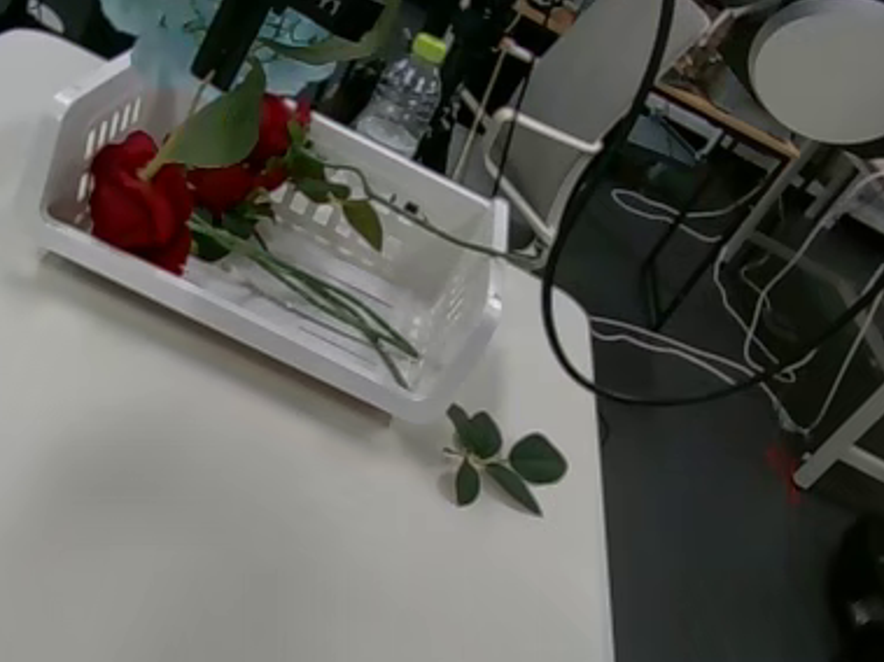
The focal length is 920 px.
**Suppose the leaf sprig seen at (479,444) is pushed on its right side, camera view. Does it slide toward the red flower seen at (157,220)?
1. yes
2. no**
1

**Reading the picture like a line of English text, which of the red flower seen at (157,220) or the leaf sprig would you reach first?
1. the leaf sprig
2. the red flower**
2

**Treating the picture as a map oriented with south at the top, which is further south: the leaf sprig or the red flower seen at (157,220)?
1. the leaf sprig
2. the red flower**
2

